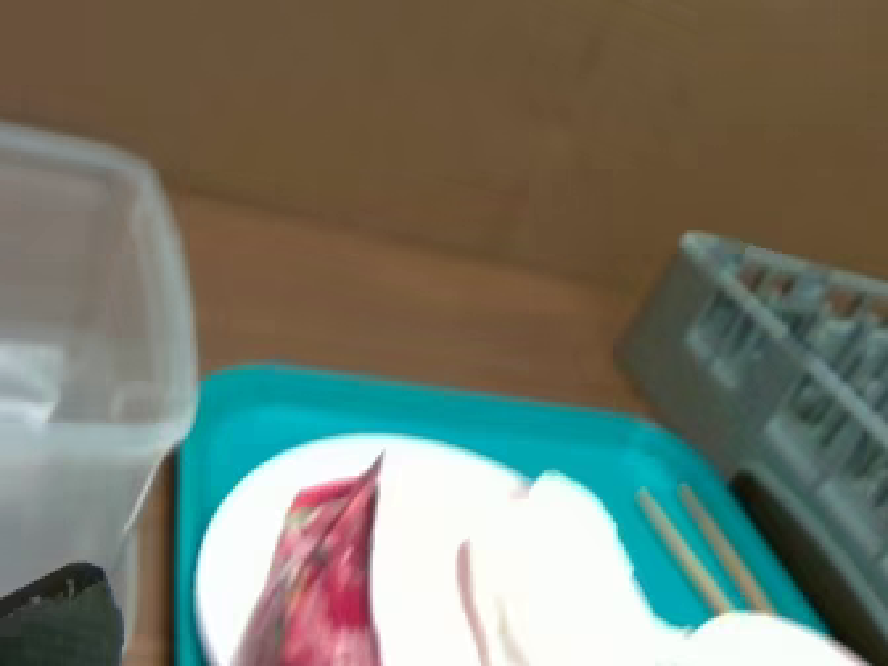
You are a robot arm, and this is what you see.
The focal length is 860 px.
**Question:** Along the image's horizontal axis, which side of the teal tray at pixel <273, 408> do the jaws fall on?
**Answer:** Right.

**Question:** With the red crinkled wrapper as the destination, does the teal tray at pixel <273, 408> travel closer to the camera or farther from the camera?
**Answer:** Closer.

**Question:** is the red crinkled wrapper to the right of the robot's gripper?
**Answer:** No.

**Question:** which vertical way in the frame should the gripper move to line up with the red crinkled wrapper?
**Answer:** Down.

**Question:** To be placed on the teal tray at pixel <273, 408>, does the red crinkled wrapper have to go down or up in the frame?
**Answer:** Up.

